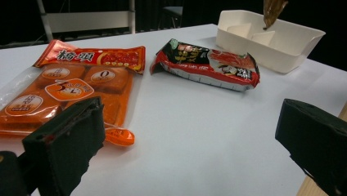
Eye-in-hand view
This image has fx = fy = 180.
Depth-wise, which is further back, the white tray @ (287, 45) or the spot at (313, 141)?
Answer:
The white tray @ (287, 45)
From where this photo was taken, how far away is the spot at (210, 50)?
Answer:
Approx. 0.406 meters
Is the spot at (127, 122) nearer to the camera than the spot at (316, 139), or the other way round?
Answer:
The spot at (316, 139)
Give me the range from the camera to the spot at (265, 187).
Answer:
Approx. 0.184 meters
